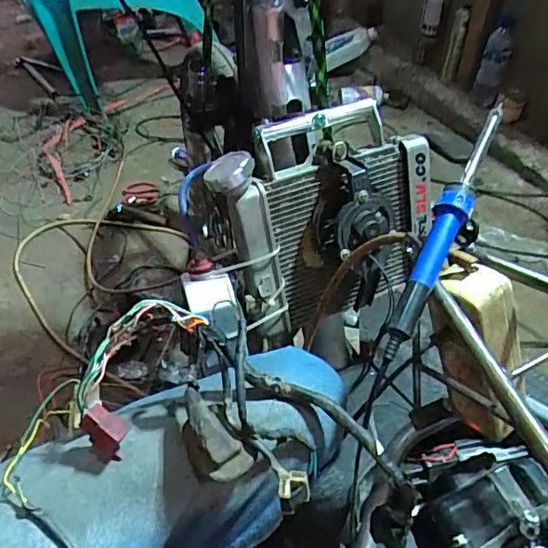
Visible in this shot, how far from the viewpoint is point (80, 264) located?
1.256 meters

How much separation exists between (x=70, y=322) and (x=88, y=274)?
14.3 centimetres

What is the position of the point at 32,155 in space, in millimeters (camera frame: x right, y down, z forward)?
(-716, -352, 1556)

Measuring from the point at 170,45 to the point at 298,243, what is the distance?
1.840 m

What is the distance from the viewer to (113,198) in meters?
1.406

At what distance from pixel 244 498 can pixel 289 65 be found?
0.419 metres

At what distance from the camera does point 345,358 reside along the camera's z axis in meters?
0.786

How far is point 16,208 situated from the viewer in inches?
55.86

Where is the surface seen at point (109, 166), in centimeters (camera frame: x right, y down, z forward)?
(-47.2, -30.7, 150.0)

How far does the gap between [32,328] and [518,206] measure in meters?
1.158

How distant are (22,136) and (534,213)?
1528mm

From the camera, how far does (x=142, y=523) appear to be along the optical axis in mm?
363

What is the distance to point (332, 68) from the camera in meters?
1.684

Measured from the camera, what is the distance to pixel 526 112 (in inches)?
51.10

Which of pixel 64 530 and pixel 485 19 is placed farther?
pixel 485 19

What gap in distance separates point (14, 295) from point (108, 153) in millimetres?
533

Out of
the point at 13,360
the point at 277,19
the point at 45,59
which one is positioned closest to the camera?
the point at 277,19

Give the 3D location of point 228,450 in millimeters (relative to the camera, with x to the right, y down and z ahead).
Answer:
(-30, 115, 343)

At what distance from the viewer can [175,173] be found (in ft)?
4.731

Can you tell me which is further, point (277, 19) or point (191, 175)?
point (191, 175)

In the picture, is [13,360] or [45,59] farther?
[45,59]

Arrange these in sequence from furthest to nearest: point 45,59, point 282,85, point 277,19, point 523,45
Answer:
point 45,59
point 523,45
point 282,85
point 277,19

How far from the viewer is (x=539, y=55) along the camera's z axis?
1171 millimetres
